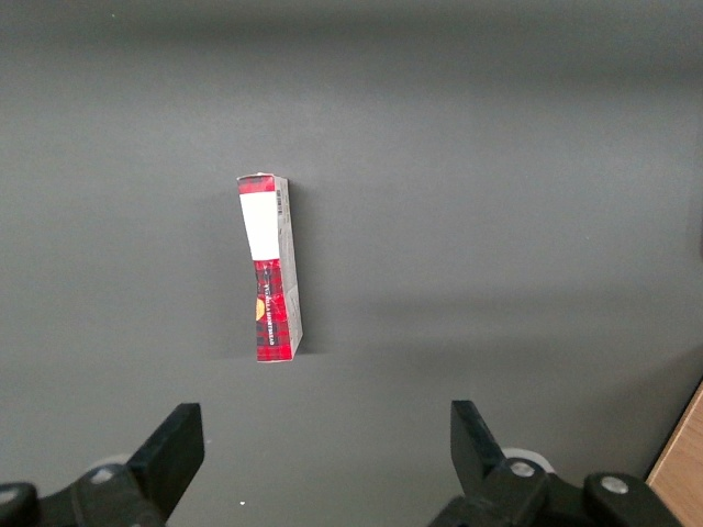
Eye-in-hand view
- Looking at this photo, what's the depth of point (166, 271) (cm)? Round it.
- 53 cm
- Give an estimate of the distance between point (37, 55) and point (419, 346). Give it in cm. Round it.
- 57 cm
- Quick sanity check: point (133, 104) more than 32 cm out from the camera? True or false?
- true
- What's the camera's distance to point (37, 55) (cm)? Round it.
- 48 cm
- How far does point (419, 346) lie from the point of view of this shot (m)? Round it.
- 0.56 m
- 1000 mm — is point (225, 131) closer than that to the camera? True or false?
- true
